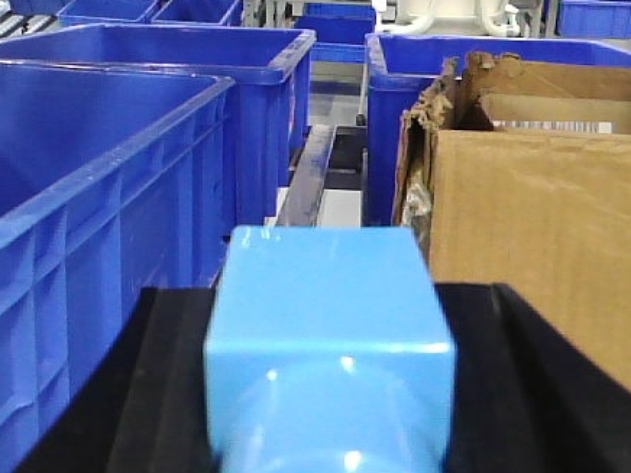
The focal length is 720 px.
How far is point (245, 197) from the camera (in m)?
0.65
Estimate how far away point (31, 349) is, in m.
0.28
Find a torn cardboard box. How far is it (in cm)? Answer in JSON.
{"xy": [611, 213], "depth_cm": 32.3}
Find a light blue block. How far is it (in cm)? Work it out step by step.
Position in the image: (324, 300)
Edges: (204, 370), (453, 370)
Apparent size = 453 − 204 = 249 px
Actual size ≈ 2.9 cm
Distance = focal length × actual size ÷ apparent size = 720 × 2.9 ÷ 249 = 8.4 cm
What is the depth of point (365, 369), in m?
0.09
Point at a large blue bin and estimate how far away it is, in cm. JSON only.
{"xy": [19, 213], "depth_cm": 26.6}
